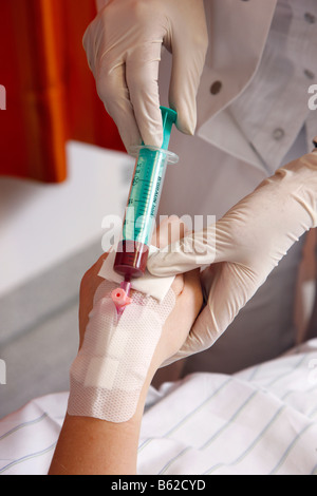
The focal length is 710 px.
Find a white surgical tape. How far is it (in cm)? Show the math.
Location: (116, 355)
Endpoints: (91, 416), (141, 293)
Apparent size = sqrt((141 - 91)^2 + (416 - 293)^2) = 133 px
Real size: about 7.9 cm
Depth = focal length * real size / apparent size = 710 * 7.9 / 133 = 42.2 cm
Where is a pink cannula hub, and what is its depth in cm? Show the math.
Location: (122, 297)
Endpoints: (118, 313), (126, 281)
Apparent size = sqrt((126 - 118)^2 + (313 - 281)^2) = 33 px
Real size: about 2.0 cm
Depth = focal length * real size / apparent size = 710 * 2.0 / 33 = 43.0 cm
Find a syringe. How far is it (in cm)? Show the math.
Location: (142, 210)
Endpoints: (118, 313), (167, 109)
Apparent size = sqrt((167 - 118)^2 + (313 - 109)^2) = 210 px
Real size: about 13.1 cm
Depth = focal length * real size / apparent size = 710 * 13.1 / 210 = 44.3 cm
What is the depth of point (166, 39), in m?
0.499
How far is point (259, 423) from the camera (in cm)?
49.8
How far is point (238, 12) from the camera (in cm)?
53.6
